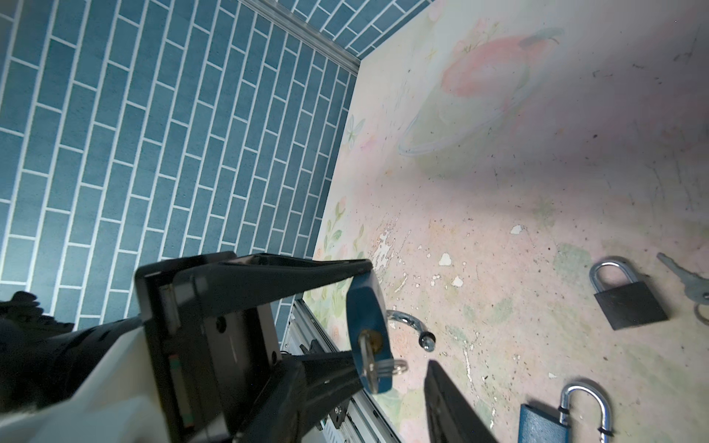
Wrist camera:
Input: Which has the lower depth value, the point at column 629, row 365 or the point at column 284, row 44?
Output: point at column 629, row 365
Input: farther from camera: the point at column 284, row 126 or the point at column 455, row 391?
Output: point at column 284, row 126
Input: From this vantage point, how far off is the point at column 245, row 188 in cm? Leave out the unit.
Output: 70.0
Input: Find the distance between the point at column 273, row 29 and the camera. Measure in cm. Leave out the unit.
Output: 67.4
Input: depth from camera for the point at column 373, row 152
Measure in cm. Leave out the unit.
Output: 58.5
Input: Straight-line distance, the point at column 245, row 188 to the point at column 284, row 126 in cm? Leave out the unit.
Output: 20.2
